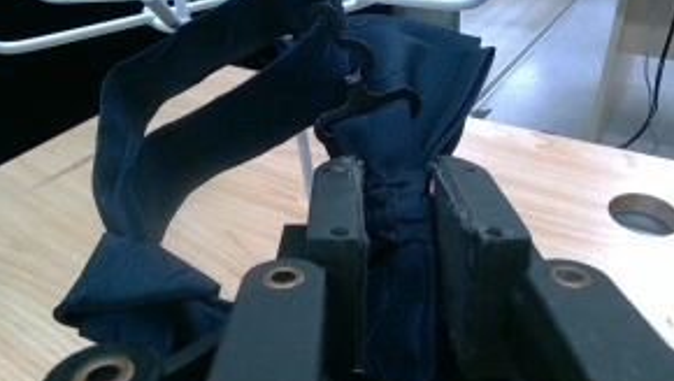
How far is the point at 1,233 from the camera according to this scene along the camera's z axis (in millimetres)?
420

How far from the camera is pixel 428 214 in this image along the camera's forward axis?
10.5cm

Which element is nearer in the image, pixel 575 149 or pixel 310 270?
pixel 310 270

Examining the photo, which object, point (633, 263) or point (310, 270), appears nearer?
point (310, 270)

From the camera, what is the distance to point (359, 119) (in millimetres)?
131

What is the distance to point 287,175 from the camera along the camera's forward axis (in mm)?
447

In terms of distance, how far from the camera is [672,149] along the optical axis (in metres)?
1.475

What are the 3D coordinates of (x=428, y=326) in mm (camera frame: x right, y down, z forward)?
(17, 25, 92)

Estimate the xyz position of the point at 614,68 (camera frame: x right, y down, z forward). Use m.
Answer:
(0.782, -0.343, 1.375)

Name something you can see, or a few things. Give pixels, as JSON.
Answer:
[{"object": "dark navy bow tie", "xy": [393, 128]}]

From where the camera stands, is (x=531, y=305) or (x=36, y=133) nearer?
(x=531, y=305)

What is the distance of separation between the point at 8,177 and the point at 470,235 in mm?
528

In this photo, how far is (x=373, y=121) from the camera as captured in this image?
0.130 meters

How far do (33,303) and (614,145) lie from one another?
5.192 ft

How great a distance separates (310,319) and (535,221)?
0.339m

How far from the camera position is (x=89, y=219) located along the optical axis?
42.2 cm

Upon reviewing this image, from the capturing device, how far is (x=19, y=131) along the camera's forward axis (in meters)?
0.876
